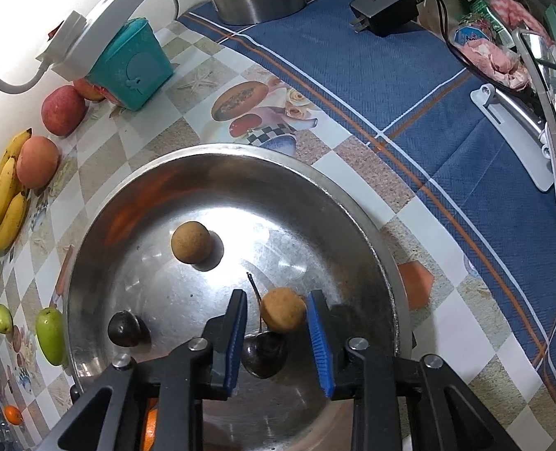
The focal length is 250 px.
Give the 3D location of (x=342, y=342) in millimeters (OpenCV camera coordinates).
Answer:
(21, 38, 74)

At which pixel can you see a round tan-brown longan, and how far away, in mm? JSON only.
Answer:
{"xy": [282, 309], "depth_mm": 107}

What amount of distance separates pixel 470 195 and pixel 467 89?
0.12 m

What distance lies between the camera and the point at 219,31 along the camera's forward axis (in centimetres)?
25.1

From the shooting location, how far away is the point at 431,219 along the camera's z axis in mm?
141

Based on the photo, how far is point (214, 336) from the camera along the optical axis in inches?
3.39

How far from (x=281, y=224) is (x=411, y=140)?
0.11 meters

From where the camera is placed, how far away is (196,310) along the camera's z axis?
0.506 feet

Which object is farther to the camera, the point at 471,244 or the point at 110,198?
the point at 110,198

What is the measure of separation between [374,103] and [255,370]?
204 millimetres

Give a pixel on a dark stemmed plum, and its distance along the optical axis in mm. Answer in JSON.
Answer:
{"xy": [263, 352], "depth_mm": 120}

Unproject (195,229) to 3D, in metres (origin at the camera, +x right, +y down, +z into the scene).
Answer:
(-0.050, 0.002, 0.148)

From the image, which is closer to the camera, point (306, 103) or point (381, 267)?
point (381, 267)

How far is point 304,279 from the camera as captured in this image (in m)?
0.15

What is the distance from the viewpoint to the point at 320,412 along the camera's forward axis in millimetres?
120

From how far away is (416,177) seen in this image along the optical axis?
0.15 m

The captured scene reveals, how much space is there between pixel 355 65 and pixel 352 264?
0.18 meters

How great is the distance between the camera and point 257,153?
139 mm

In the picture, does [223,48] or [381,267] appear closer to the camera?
[381,267]
